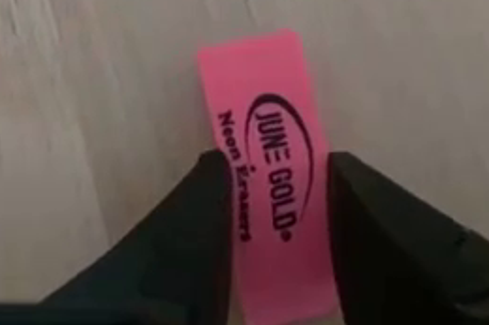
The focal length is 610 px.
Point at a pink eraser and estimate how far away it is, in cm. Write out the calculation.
Location: (268, 168)
Opposite edges: (252, 41), (300, 320)
Size in the image = sqrt((300 - 252)^2 + (320 - 41)^2) = 283 px
Actual size: about 4.8 cm
Distance = focal length * actual size / size in the image = 610 * 4.8 / 283 = 10.3 cm
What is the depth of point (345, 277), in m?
0.090
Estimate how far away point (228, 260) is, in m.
0.089
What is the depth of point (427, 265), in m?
0.066
